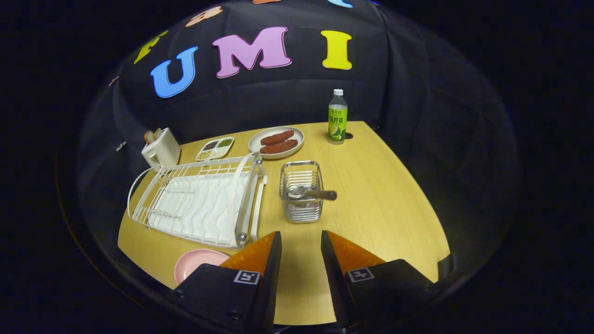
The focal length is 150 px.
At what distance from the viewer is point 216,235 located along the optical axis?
10.05 inches

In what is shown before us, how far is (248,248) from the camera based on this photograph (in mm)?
103

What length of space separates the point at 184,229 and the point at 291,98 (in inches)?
28.52

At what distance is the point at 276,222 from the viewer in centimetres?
29.0

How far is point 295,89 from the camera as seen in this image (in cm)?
61.4

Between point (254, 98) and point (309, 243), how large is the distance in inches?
27.42

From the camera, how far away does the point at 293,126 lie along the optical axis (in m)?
0.641

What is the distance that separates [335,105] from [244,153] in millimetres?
350

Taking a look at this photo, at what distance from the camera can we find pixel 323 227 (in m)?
0.272

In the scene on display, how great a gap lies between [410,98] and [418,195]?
0.645 metres

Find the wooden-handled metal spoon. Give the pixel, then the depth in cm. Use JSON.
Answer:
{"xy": [310, 193], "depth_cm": 22.0}

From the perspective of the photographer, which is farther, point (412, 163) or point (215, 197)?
point (412, 163)

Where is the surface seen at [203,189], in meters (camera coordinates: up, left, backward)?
(-0.054, 0.273, -0.360)

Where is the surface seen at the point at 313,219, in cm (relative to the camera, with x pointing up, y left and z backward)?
(-10.0, -2.3, -27.1)

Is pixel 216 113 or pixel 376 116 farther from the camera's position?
pixel 376 116

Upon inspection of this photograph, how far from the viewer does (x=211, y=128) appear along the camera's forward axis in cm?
66.6

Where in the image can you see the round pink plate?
[197, 264]

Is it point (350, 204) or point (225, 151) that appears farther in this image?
point (225, 151)

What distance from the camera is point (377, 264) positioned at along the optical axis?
72 millimetres
